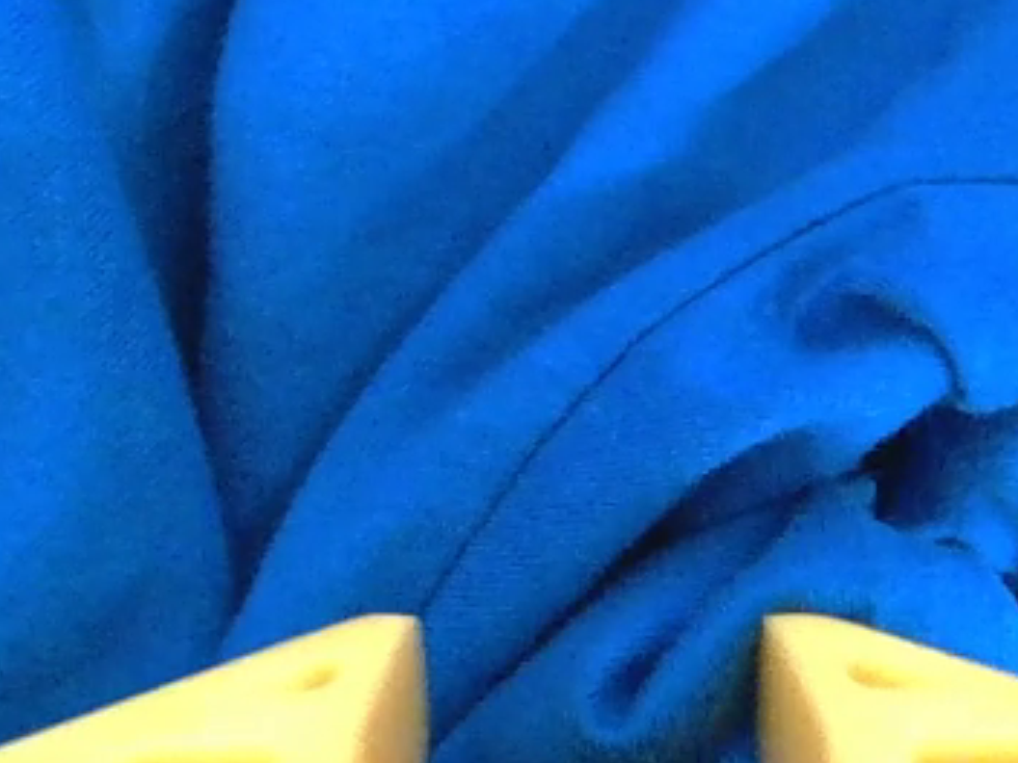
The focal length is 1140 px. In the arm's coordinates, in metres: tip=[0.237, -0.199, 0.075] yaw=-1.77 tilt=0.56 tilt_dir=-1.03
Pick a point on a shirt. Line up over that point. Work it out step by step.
Shirt: at (631, 677)
Spot straight below the gripper: (591, 676)
Gap right in the picture ≈ 0.003 m
Gap up in the picture ≈ 0.001 m
Picture right, in the arm's axes = (cos(yaw), sin(yaw)) = (cos(-1.77), sin(-1.77)) = (-0.198, -0.980)
Picture up, in the arm's axes = (-sin(yaw), cos(yaw)) = (0.980, -0.198)
Move = gap right × picture right + gap up × picture up = 0.003 × (-0.198, -0.980) + 0.001 × (0.980, -0.198) = (0.000, -0.003) m
Goal = tip + move = (0.237, -0.199) + (0.000, -0.003) = (0.237, -0.202) m
Length of the move = √(0.000² + (-0.003)²) = 0.003 m
Lined up before moving (within 0.02 m)? 0.003 < 0.02, so yes
